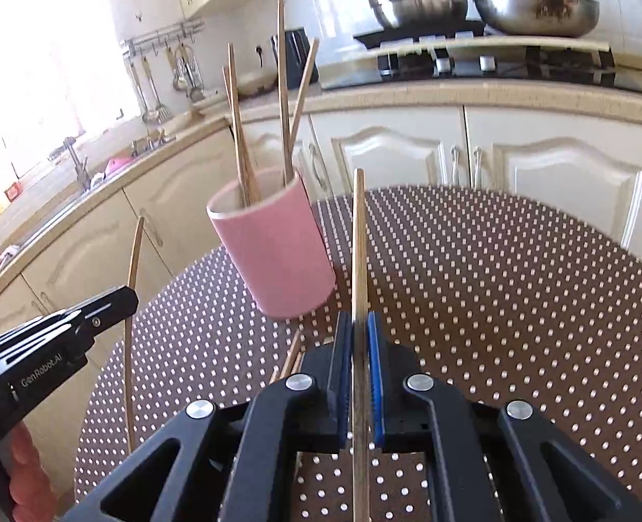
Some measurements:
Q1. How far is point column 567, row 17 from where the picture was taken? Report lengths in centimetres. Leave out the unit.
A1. 34.1

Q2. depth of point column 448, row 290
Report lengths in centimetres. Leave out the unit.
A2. 25.5

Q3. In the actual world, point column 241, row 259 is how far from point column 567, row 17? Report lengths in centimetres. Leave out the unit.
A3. 72.0

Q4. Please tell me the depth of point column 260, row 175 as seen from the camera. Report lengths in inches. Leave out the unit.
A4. 11.2

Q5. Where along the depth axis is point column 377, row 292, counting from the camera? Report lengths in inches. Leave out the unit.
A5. 11.1

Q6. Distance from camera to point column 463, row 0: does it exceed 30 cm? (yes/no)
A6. yes

